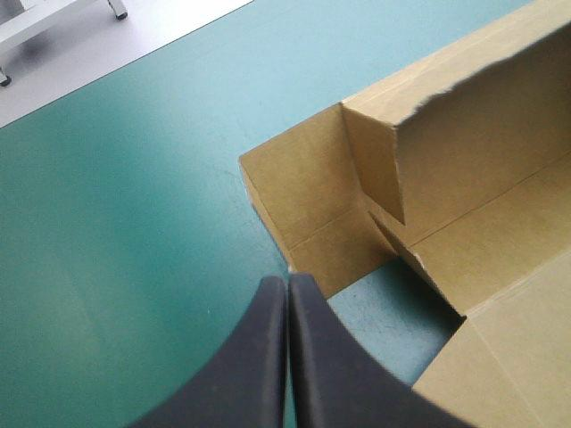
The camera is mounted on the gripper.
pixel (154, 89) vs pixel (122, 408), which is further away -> Pixel (154, 89)
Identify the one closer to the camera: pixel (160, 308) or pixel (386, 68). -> Pixel (160, 308)
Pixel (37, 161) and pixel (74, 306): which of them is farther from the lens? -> Pixel (37, 161)
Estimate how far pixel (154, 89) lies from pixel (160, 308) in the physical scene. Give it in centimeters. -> Approximately 33.2 centimeters
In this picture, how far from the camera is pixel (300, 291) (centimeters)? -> Approximately 10.6 centimeters
